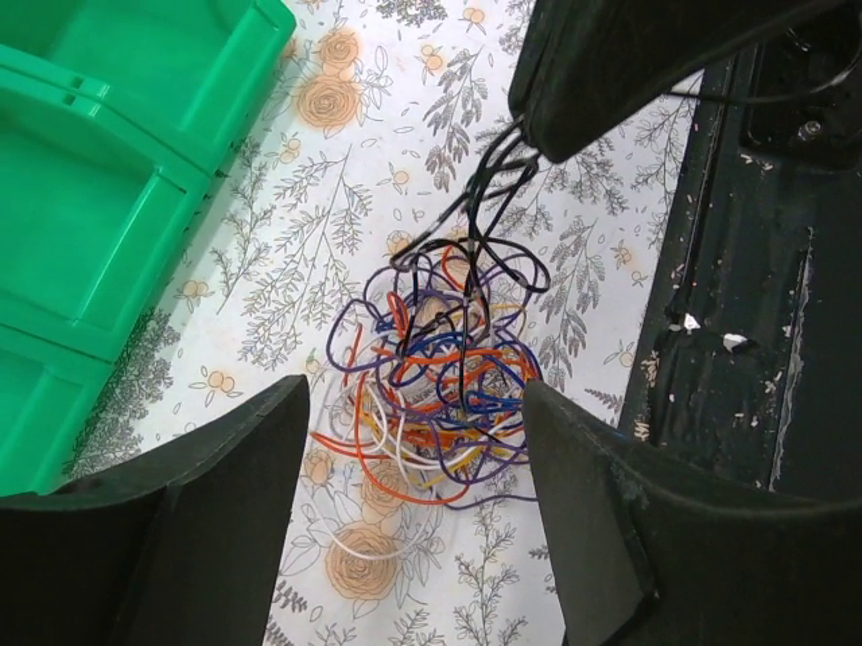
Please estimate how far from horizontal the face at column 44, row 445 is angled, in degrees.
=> Approx. 46°
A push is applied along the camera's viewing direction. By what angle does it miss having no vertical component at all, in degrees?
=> Approx. 76°
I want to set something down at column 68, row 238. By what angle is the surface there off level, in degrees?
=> Approx. 1°
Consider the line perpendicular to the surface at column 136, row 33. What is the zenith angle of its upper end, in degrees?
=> Approx. 2°
